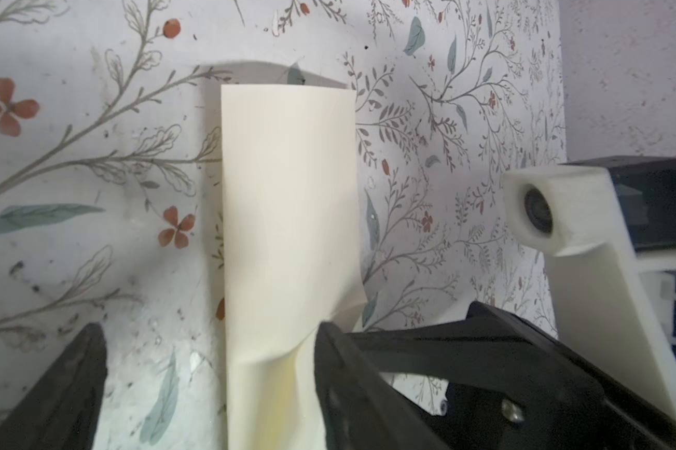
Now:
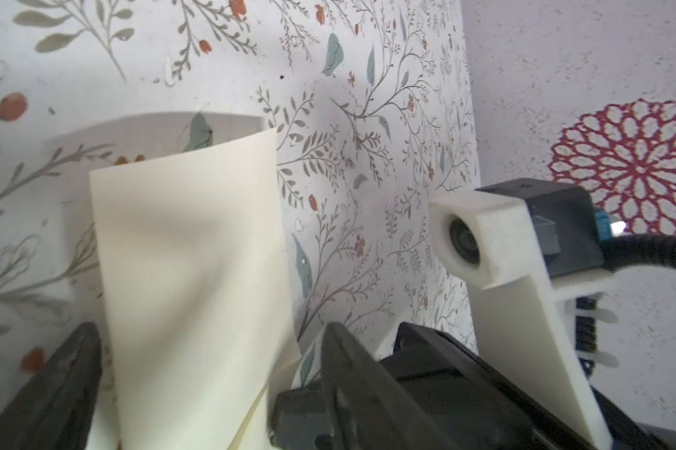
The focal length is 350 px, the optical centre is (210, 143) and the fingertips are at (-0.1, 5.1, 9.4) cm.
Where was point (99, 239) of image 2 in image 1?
[222, 141]
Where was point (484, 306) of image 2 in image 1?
[560, 280]
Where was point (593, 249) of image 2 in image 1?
out of view
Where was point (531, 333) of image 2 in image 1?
[611, 307]
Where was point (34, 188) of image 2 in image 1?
[180, 91]
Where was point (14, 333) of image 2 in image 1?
[161, 190]
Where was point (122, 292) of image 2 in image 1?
[234, 182]
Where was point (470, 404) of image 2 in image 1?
[535, 360]
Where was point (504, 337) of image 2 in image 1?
[581, 312]
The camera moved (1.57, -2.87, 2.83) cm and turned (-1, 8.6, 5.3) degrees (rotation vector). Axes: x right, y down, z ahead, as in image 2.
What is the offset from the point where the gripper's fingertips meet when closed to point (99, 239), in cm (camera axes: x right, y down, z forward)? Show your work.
Same point in image 1: (222, 141)
Lens distortion: small
Corrected for the turn = (222, 141) rotated by (1, -8.6, -5.3) degrees = (169, 136)
Disparity in y = 136 - 239 = -103 px
Pixels from centre = 136 - 143 = -7 px
Depth = (focal length × move down - pixels from centre × move ahead) / disparity = (350 × (-2.87) - (-7) × 2.83) / (-103) = (-1004.5 - (-19.81)) / (-103) = -984.69 / (-103) = 9.6 cm
Right of the camera = (x - centre x) × depth / focal length = (99 - 210) × 9.6 / 350 = -3.0 cm
Down from the camera = (y - centre y) × depth / focal length = (239 - 143) × 9.6 / 350 = 2.6 cm
Offset = (right, down, depth) - fingertips = (-3.0, 2.6, 9.6) - (-0.1, 5.1, 9.4) = (-2.9, -2.5, 0.2) cm
Between the fingers? no
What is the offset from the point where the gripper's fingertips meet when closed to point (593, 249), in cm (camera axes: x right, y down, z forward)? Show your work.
Same point in image 1: out of view, so can't triangulate
Estimated depth ≈ 12.9 cm
Right of the camera ≈ 14.2 cm
Down from the camera ≈ 3.7 cm
Offset = (right, down, depth) - fingertips = (14.2, 3.7, 12.9) - (-0.1, 5.1, 9.4) = (14.3, -1.4, 3.5) cm
Between the fingers? no
